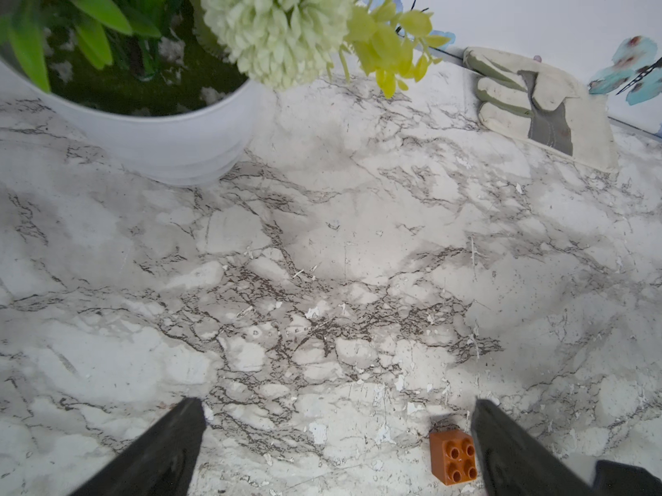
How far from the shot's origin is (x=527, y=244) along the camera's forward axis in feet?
1.099

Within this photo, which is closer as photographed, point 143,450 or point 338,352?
point 143,450

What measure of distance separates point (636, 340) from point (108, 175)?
24.09 inches

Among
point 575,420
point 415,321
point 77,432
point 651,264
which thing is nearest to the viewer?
point 77,432

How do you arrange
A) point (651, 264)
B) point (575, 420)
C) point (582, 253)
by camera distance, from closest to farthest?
point (575, 420) < point (582, 253) < point (651, 264)

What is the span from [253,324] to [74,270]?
0.439 ft

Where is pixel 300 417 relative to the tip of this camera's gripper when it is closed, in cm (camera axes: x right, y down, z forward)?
(-2.6, 7.8, 13.1)

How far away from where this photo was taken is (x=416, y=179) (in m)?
0.308

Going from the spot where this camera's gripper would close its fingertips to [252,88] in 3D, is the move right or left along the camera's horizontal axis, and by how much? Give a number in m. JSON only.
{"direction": "left", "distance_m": 0.042}

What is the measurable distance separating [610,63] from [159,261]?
2.011ft

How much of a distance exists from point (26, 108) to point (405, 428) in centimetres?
39.5

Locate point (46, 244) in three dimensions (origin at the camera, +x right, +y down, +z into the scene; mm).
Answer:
(-205, -3, 202)

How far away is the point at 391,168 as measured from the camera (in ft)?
0.989

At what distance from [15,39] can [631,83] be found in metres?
0.662

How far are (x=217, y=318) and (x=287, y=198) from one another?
11.5 centimetres

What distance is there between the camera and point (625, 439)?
317mm

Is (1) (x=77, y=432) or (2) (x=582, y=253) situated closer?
(1) (x=77, y=432)

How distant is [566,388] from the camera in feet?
1.010

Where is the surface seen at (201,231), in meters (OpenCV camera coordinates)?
(-0.108, -0.013, 0.234)

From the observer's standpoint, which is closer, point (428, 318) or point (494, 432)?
point (494, 432)

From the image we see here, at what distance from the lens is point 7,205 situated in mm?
201

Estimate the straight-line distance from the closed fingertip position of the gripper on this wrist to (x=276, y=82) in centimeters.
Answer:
12.9

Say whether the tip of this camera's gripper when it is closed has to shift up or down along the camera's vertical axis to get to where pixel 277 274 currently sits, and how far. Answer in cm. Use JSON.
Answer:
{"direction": "up", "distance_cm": 3.0}

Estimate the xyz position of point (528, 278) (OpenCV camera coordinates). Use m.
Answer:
(0.232, 0.034, 0.324)

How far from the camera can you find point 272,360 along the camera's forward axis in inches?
8.99

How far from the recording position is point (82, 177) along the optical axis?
21.8cm

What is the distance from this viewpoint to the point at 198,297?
22.3 cm
